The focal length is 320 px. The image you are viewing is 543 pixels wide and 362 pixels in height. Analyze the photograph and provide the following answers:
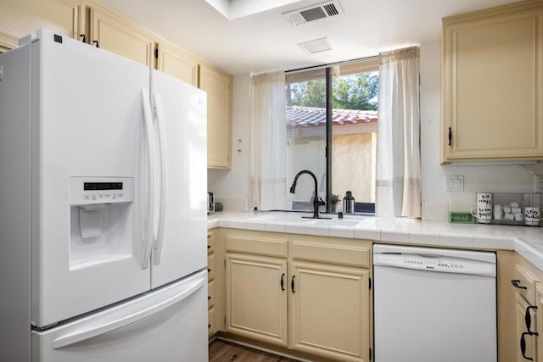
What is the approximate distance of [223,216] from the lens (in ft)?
8.62

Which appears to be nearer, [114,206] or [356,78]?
[114,206]

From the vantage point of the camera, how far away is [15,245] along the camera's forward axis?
1.11 m

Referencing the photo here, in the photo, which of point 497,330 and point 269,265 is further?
point 269,265

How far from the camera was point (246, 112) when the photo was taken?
307 centimetres

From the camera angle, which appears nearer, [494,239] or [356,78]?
[494,239]

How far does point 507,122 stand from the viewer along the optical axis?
184 cm

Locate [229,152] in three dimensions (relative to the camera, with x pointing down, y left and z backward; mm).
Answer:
(-275, 400, -3055)

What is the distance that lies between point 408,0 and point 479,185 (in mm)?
1295

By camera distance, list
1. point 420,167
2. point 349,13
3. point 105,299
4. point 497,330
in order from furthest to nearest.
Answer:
point 420,167
point 349,13
point 497,330
point 105,299

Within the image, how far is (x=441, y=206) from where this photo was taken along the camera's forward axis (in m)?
2.28

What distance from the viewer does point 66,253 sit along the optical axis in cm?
108

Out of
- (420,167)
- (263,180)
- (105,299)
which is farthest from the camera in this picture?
(263,180)

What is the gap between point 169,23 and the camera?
2.06 metres

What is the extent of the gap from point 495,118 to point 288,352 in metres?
1.98

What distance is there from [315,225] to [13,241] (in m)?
1.53

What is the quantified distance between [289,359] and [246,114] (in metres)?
2.09

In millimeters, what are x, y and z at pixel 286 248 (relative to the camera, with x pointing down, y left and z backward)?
(454, -99, -2145)

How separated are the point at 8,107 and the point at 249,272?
1643mm

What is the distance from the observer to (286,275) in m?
2.14

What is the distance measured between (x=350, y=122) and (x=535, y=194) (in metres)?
1.36

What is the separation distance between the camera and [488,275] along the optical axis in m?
1.63

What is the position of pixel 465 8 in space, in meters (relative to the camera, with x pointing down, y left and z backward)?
(-1.01, -1.13, -1.87)
